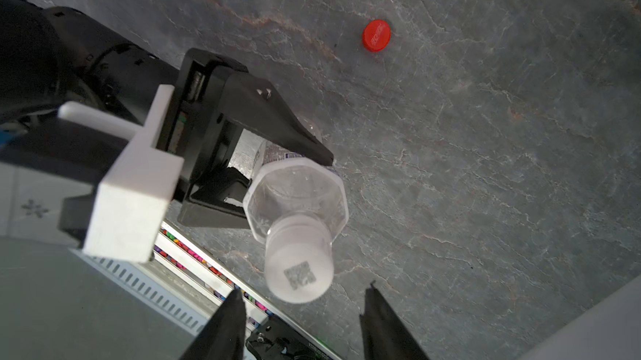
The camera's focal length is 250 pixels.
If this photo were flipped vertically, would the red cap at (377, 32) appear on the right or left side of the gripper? right
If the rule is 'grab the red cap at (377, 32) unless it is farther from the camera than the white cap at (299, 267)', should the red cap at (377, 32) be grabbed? no
